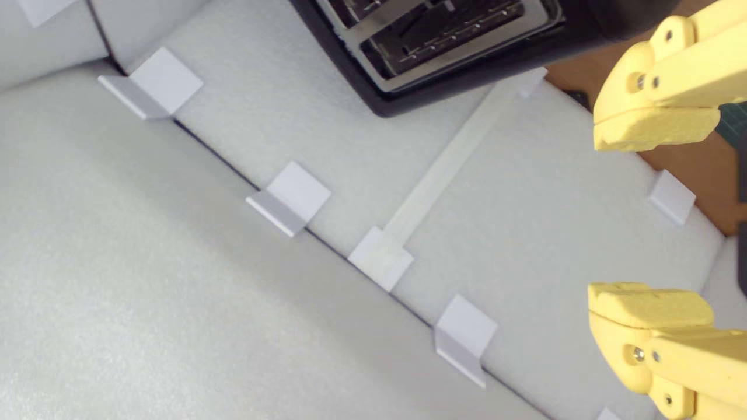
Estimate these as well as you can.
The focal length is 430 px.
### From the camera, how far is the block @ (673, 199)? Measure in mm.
approx. 689 mm

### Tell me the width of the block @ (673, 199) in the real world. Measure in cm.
approx. 7.7 cm

